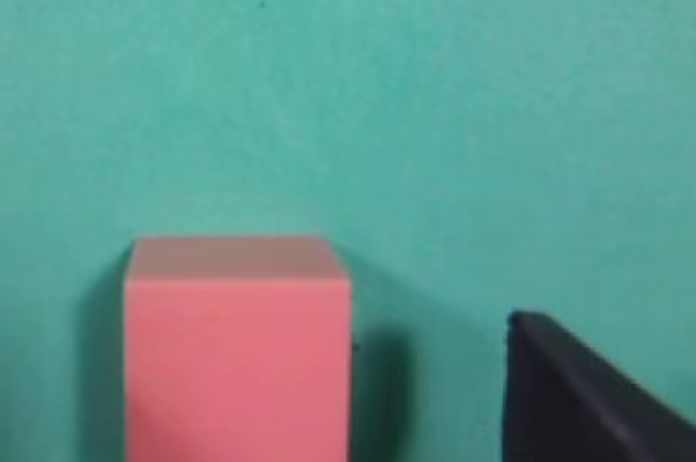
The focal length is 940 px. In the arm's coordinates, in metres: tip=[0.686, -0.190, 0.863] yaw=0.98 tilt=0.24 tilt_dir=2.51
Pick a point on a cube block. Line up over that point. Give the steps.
Cube block: pixel (234, 363)
Where the gripper would land: (223, 250)
Gap right in the image ≈ 0.001 m
Gap up in the image ≈ -0.016 m
Image right, in the arm's axes = (cos(yaw), sin(yaw)) = (cos(0.98), sin(0.98)) = (0.557, 0.830)
Image up, in the arm's axes = (-sin(yaw), cos(yaw)) = (-0.830, 0.557)
Move = gap right × image right + gap up × image up = 0.001 × (0.557, 0.830) + (-0.016) × (-0.830, 0.557) = (0.014, -0.008) m
Target = tip + move = (0.686, -0.190) + (0.014, -0.008) = (0.700, -0.198) m
Length of the move = √(0.014² + (-0.008)²) = 0.016 m
Already lined up (within 0.02 m)? 0.016 < 0.02, so yes
